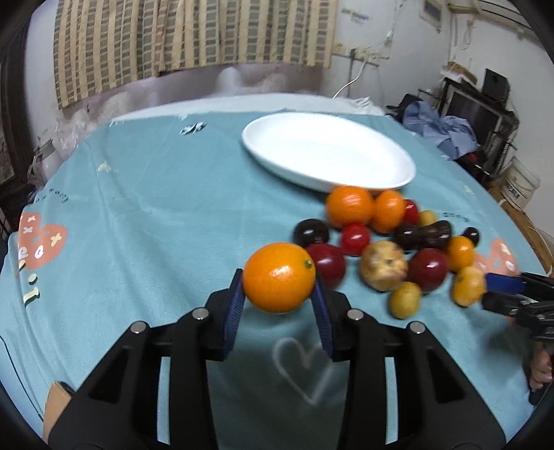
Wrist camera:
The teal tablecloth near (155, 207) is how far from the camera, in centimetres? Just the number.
20
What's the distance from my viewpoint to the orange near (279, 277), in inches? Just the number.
4
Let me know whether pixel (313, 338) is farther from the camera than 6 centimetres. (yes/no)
yes
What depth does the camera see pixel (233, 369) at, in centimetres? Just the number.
11
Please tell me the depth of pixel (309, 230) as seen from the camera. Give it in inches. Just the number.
7
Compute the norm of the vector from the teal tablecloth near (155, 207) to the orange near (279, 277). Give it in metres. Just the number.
0.18
